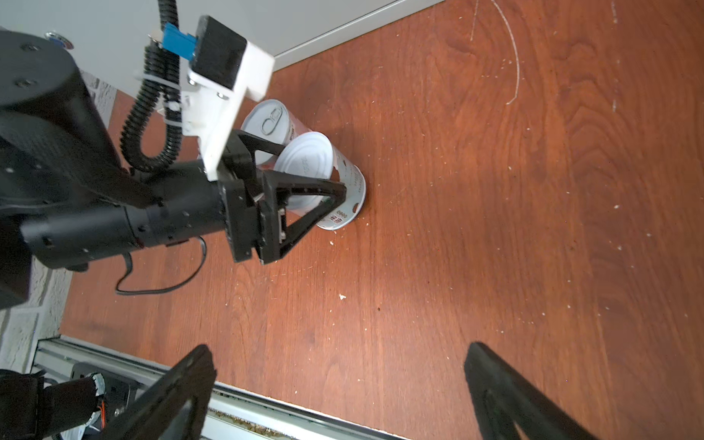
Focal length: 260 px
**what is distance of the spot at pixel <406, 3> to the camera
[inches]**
11.5 inches

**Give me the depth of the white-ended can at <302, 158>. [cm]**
24.1 centimeters

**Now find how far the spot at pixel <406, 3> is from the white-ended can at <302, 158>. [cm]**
21.4 centimeters

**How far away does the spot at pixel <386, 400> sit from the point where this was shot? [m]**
0.240 meters

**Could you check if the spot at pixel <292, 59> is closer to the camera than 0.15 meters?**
no

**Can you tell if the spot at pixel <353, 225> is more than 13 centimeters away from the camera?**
yes

